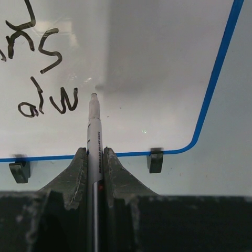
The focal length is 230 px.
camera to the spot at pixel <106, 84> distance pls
18.2 cm
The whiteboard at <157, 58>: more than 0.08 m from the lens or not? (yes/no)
yes
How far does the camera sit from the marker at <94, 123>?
15.5 cm
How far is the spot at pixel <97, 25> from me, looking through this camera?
14.8 cm
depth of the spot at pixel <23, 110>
19.3 cm
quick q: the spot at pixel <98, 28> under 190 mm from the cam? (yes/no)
yes
